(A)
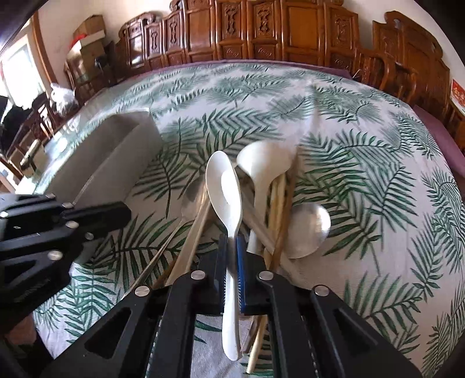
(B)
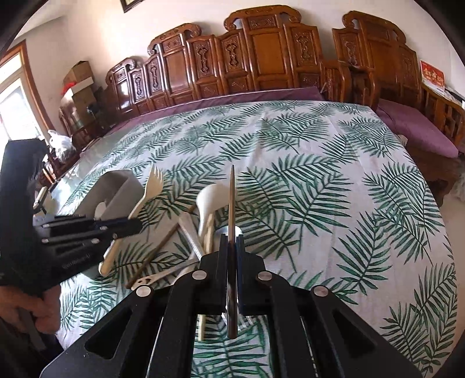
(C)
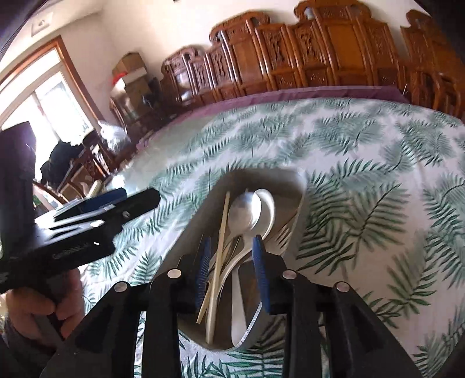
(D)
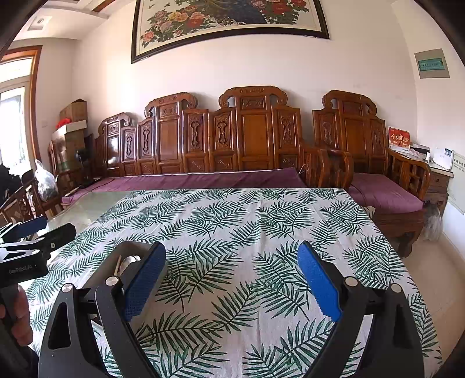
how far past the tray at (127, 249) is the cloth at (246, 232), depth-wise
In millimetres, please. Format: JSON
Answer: {"answer_mm": 103}
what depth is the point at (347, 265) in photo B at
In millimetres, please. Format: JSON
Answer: {"answer_mm": 156}
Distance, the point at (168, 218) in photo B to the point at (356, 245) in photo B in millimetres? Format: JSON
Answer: {"answer_mm": 265}
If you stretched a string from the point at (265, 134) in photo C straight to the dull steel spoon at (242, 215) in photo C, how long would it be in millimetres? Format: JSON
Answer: {"answer_mm": 272}
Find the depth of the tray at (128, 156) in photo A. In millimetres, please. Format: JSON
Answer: {"answer_mm": 174}
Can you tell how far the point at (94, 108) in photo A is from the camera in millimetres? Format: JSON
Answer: {"answer_mm": 493}
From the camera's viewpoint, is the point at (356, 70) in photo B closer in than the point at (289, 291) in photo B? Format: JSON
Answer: {"answer": false}
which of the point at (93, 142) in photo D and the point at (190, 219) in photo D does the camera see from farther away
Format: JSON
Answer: {"answer": "point at (93, 142) in photo D"}
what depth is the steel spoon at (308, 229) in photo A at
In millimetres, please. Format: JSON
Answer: {"answer_mm": 124}
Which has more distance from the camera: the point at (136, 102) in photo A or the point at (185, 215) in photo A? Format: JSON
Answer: {"answer": "point at (136, 102) in photo A"}
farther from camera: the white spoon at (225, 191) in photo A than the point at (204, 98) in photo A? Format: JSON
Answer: {"answer": false}
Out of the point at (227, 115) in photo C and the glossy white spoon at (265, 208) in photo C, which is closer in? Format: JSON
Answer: {"answer": "glossy white spoon at (265, 208) in photo C"}
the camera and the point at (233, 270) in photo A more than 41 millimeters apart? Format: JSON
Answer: {"answer": true}
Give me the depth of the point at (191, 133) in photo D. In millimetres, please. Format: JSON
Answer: {"answer_mm": 1352}
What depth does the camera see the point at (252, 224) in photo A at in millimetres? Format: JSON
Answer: {"answer_mm": 133}
